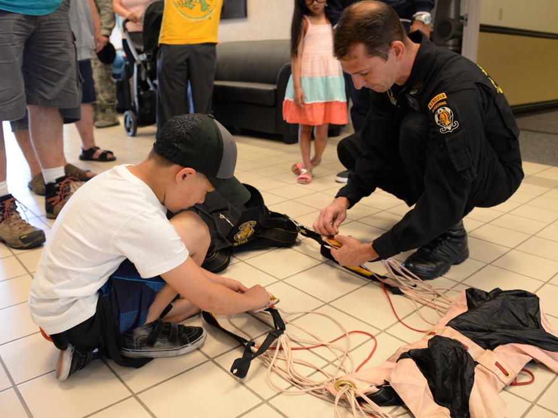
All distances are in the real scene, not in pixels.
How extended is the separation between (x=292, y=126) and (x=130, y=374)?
2905 millimetres

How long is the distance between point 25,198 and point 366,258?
202cm

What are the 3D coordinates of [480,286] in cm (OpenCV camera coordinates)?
(67, 26, 160)

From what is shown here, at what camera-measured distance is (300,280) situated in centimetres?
167

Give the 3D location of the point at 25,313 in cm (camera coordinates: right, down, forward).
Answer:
(-78, 32, 148)

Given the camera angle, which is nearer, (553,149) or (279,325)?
(279,325)

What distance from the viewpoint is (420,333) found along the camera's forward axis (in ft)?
4.43

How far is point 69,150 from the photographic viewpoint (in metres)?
3.89

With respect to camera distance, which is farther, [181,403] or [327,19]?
[327,19]

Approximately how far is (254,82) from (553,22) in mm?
2383

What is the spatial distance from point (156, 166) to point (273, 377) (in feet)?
1.93

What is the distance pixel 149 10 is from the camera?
144 inches

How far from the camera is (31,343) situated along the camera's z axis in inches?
52.6

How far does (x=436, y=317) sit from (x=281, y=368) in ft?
1.70

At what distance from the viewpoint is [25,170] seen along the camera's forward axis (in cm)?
323

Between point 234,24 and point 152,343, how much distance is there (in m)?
4.55

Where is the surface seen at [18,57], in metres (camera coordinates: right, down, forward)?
(-1.02, -0.60, 1.88)

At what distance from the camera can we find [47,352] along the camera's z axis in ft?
4.24

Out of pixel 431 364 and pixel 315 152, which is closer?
pixel 431 364

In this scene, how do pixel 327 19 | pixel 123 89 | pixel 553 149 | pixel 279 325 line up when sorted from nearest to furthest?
pixel 279 325 → pixel 327 19 → pixel 553 149 → pixel 123 89

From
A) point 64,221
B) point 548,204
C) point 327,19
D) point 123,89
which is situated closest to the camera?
point 64,221

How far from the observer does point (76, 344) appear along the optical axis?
3.77 ft

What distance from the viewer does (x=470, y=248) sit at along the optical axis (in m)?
1.90
